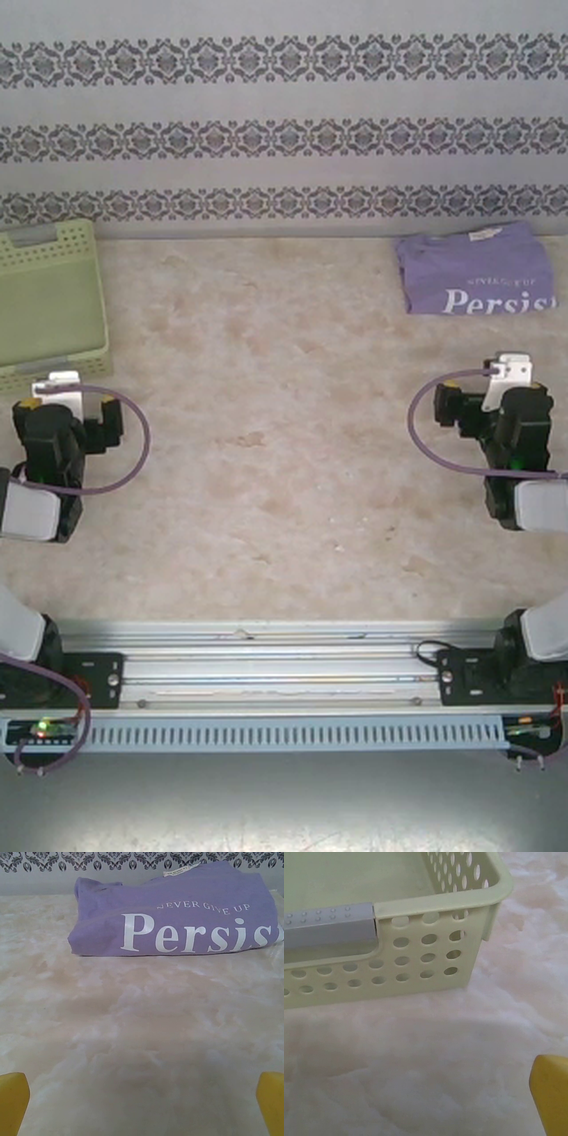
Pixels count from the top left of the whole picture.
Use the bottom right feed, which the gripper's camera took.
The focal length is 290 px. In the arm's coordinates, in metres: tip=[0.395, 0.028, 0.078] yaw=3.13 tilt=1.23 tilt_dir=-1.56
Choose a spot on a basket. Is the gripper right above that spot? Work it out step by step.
Basket: at (432, 910)
Spot straight below the gripper: (393, 1126)
Gap right in the image ≈ 0.020 m
Gap up in the image ≈ 0.061 m
Image right, in the arm's axes = (cos(yaw), sin(yaw)) = (cos(3.13), sin(3.13)) = (-1.000, 0.012)
Image up, in the arm's axes = (-sin(yaw), cos(yaw)) = (-0.012, -1.000)
Move = gap right * image right + gap up * image up = 0.020 * (-1.000, 0.012) + 0.061 * (-0.012, -1.000) = (-0.021, -0.061) m
New position = tip + move = (0.395, 0.028) + (-0.021, -0.061) = (0.374, -0.033) m
Length of the move = sqrt((-0.021)^2 + (-0.061)^2) = 0.065 m
Lined up (within 0.02 m)? 0.065 >= 0.02, so no
